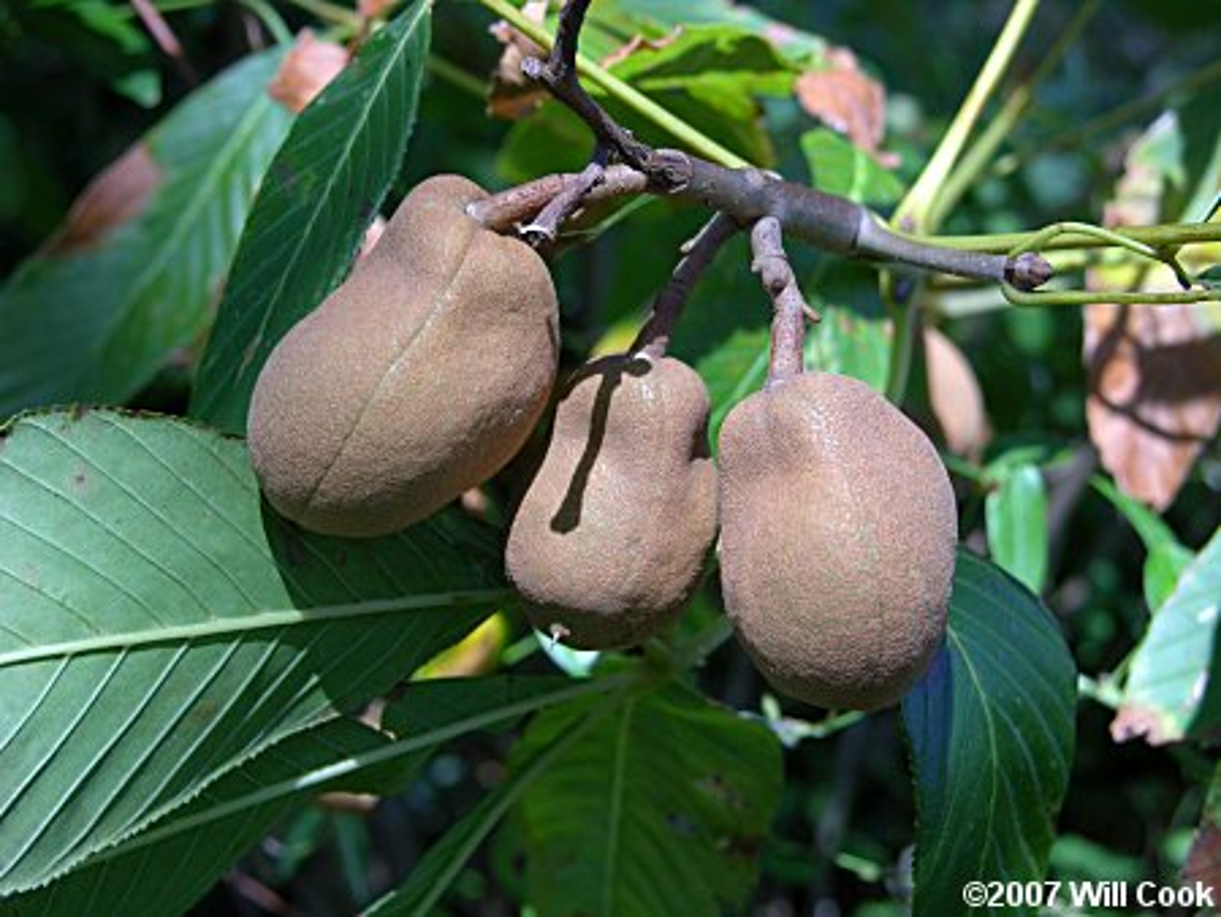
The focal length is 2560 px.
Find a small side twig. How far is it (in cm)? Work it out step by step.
Pixel: (552, 191)
Endpoints: (470, 215), (644, 177)
Size in the image = √((644 - 470)² + (215 - 177)²) = 178 px
Physical size ≈ 2.5 cm
Distance from the camera = focal length · physical size / size in the image = 2560 · 2.5 / 178 = 36.0 cm
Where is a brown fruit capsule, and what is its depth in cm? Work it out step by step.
Pixel: (408, 373)
Endpoints: (297, 519), (511, 240)
Size in the image = √((511 - 297)² + (519 - 240)²) = 352 px
Physical size ≈ 4.8 cm
Distance from the camera = focal length · physical size / size in the image = 2560 · 4.8 / 352 = 34.9 cm
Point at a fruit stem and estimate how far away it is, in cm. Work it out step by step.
Pixel: (782, 299)
Endpoints: (769, 218), (793, 378)
Size in the image = √((793 - 769)² + (378 - 218)²) = 162 px
Physical size ≈ 2.3 cm
Distance from the camera = focal length · physical size / size in the image = 2560 · 2.3 / 162 = 36.3 cm
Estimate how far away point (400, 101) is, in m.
0.404
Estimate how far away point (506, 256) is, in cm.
35.2
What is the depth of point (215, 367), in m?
0.401
